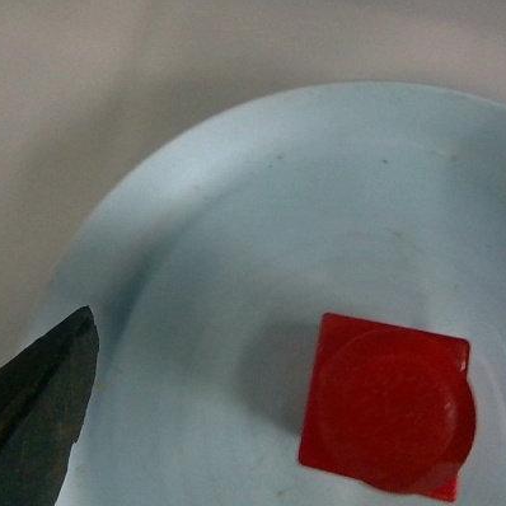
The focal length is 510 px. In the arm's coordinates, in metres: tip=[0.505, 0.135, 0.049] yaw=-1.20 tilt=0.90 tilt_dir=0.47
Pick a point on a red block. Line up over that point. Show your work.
Red block: at (390, 418)
Where the gripper would land: (314, 349)
Offset right in the image ~ 0.015 m
Offset up in the image ~ -0.017 m
Image right, in the arm's axes = (cos(yaw), sin(yaw)) = (cos(-1.20), sin(-1.20)) = (0.362, -0.932)
Image up, in the arm's axes = (-sin(yaw), cos(yaw)) = (0.932, 0.362)
Move = offset right * image right + offset up * image up = 0.015 * (0.362, -0.932) + (-0.017) * (0.932, 0.362) = (-0.010, -0.020) m
Goal = tip + move = (0.505, 0.135) + (-0.010, -0.020) = (0.495, 0.115) m
Length of the move = sqrt((-0.010)**2 + (-0.020)**2) = 0.022 m
Lined up before moving (within 0.02 m)? 0.022 >= 0.02, so no
